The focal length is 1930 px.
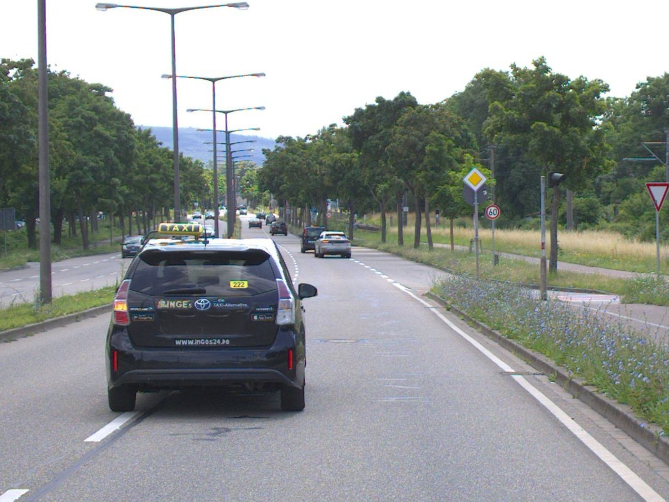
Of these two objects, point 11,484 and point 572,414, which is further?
point 572,414

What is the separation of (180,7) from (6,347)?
45828mm

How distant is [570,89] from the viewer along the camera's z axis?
70.5m

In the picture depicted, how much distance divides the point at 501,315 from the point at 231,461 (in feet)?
71.3

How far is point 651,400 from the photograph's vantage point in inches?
608

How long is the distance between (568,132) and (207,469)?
188ft

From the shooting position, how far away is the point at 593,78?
7132 cm

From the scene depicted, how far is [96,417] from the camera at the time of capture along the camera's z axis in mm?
16962

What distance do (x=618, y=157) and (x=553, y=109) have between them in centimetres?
297

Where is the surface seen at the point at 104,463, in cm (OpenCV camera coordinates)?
(-159, 146, 1342)

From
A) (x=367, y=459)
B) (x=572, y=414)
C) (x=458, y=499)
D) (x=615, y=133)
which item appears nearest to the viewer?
(x=458, y=499)

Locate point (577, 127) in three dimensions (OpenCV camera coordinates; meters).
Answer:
(9.04, -4.55, 71.65)

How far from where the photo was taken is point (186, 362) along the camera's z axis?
1584cm

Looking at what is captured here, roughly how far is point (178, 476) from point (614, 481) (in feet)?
9.35

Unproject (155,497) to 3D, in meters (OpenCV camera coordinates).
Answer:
(-1.08, 1.48, 11.71)

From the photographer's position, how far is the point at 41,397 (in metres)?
19.1

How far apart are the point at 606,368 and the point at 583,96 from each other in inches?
2028

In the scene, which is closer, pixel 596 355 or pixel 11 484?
pixel 11 484

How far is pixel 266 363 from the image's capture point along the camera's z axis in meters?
15.9

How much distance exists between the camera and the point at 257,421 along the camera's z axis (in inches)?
648

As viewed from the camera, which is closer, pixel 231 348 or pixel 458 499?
pixel 458 499

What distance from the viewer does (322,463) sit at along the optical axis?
13.4 m

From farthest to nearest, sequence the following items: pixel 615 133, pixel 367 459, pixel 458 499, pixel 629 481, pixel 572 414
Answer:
pixel 615 133 → pixel 572 414 → pixel 367 459 → pixel 629 481 → pixel 458 499
